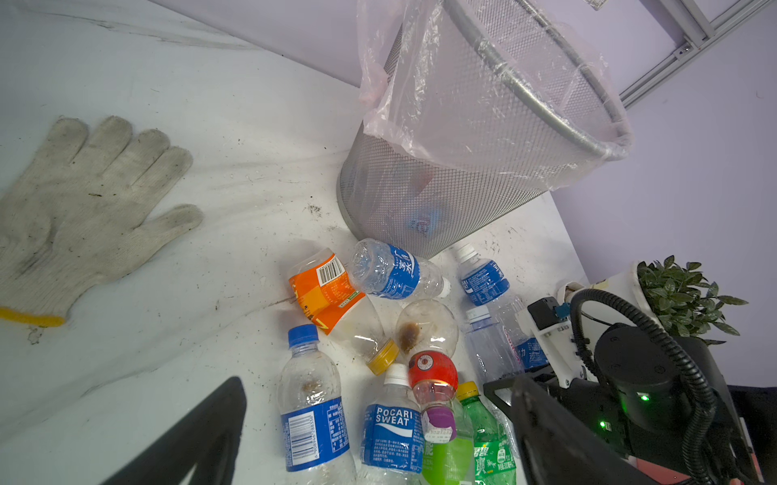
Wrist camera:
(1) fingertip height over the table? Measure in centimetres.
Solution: 23.9 centimetres
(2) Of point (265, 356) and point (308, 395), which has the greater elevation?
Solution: Point (308, 395)
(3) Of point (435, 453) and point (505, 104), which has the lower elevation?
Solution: Point (435, 453)
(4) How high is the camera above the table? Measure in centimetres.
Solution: 33.5 centimetres
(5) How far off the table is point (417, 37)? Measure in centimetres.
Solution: 25.4 centimetres
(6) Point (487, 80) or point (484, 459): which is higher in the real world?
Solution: Point (487, 80)
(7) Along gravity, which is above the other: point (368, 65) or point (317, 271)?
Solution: Point (368, 65)
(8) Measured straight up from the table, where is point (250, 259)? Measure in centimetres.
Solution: 0.0 centimetres
